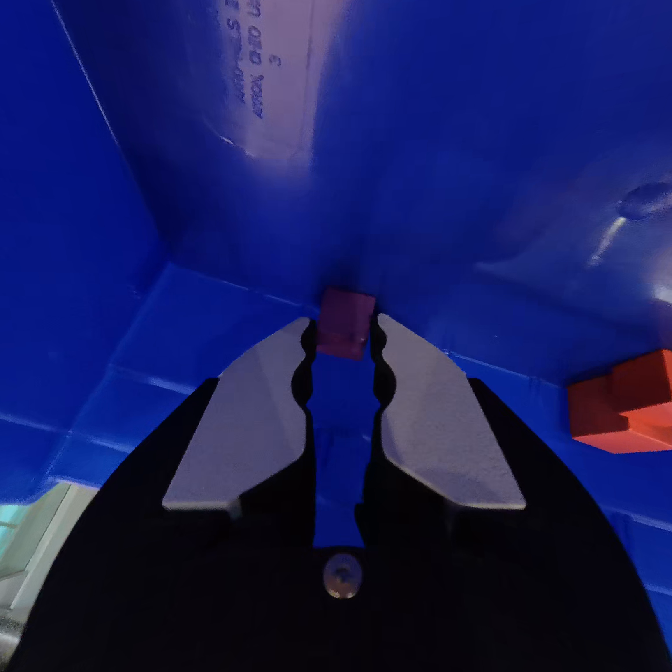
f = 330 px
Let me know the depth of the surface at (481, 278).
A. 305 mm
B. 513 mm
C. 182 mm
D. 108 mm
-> D
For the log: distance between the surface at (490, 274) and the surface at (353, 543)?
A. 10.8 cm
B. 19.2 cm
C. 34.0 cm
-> A
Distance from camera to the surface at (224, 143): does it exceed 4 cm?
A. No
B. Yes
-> B
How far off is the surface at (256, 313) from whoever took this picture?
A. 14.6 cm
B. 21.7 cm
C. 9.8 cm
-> A
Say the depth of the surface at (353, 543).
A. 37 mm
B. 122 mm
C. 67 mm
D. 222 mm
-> B
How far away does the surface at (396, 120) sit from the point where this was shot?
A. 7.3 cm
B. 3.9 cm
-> A
